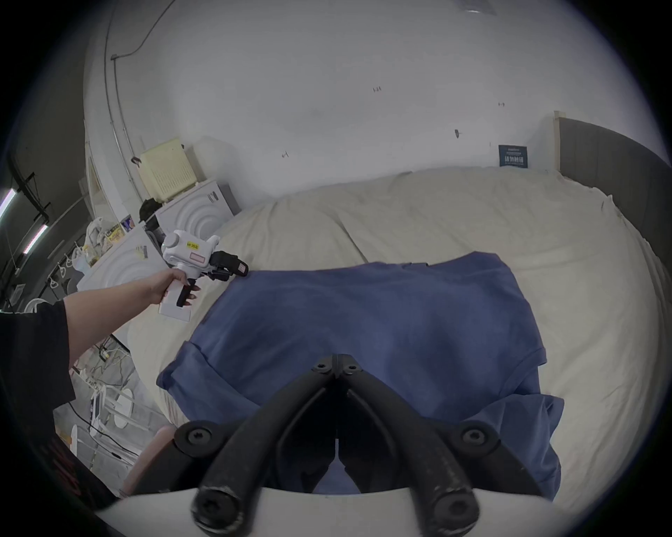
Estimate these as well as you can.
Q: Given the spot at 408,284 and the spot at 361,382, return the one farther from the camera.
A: the spot at 408,284
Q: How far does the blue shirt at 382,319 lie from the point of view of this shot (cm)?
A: about 25.8 centimetres
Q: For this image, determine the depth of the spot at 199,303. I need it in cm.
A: about 46.9 centimetres
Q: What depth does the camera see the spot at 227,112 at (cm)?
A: about 95.4 centimetres
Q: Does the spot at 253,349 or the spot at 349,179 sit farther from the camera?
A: the spot at 349,179
